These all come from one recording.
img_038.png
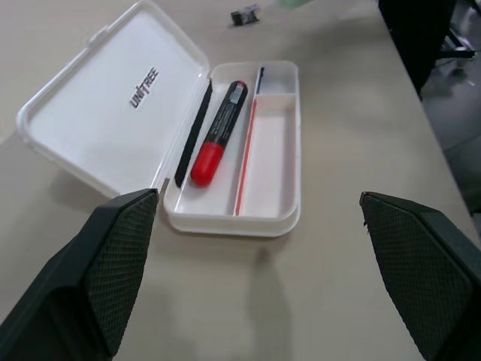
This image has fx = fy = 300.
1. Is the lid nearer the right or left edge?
Left.
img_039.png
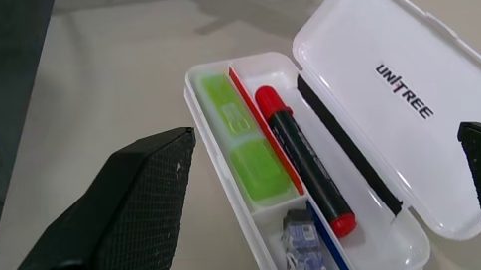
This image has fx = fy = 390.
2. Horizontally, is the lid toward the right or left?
Right.
